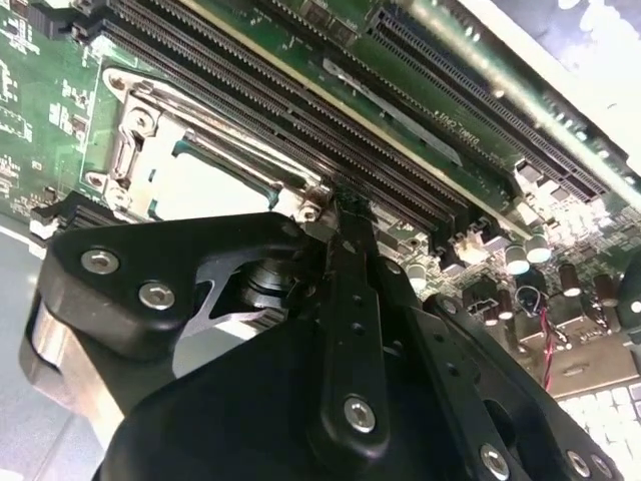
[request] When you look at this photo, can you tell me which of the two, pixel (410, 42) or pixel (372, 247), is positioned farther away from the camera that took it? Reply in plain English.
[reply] The more distant is pixel (372, 247).
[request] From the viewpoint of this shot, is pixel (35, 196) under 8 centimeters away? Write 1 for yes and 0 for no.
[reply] 0
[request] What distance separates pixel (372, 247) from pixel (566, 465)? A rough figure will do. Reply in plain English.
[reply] About 7 centimeters apart.
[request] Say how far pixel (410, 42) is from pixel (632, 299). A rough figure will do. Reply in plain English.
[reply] I get 14 centimeters.
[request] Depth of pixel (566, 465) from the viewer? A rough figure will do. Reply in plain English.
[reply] I'd estimate 7 centimeters.
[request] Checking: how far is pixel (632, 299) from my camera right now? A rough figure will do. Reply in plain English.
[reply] About 15 centimeters from the camera.
